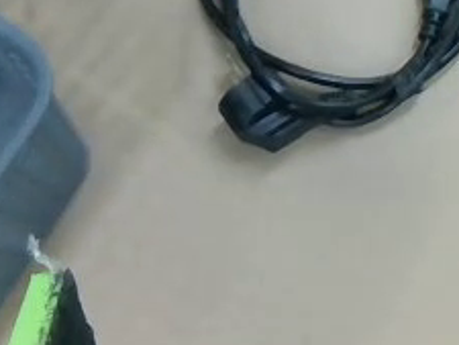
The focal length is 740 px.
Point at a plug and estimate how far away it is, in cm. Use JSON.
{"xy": [260, 119], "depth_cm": 37.0}
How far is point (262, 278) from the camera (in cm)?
37.2
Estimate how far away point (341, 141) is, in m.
0.40
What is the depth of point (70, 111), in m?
0.39
